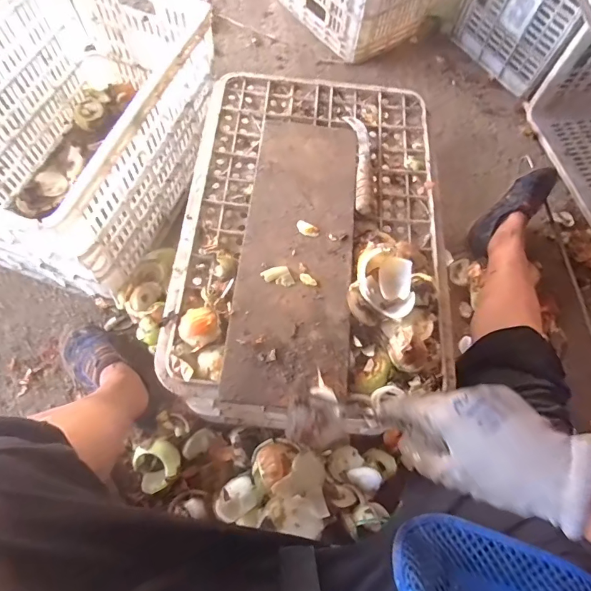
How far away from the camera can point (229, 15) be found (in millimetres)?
1064

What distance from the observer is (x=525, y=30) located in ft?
2.98

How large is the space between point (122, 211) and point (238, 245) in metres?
0.26

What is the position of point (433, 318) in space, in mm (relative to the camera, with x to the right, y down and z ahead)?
(163, 28, 480)

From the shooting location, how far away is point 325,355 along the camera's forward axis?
451 millimetres

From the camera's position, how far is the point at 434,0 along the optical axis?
104.4 cm

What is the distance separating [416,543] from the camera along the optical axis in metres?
0.35

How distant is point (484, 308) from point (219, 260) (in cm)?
45.6

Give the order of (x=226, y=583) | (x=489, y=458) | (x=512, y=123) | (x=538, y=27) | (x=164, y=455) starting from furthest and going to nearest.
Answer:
(x=512, y=123) → (x=538, y=27) → (x=164, y=455) → (x=226, y=583) → (x=489, y=458)

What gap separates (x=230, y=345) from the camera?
1.501 ft

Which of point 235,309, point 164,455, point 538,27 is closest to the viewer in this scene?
point 235,309

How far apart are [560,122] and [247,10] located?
85.0 cm

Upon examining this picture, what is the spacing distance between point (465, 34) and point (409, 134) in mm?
644

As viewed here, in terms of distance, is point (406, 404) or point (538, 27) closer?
point (406, 404)

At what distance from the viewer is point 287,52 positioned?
3.362 ft

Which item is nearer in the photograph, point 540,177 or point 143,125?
point 143,125

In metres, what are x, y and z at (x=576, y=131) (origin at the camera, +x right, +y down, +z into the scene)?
(0.682, -0.399, 0.991)

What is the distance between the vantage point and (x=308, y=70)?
1012mm

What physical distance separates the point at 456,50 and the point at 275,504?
1145 mm

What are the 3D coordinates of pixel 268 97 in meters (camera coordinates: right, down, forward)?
(-0.041, -0.305, 0.626)

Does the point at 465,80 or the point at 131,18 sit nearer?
the point at 131,18

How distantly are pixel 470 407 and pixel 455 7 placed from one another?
113.9 centimetres

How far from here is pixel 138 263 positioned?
765 millimetres
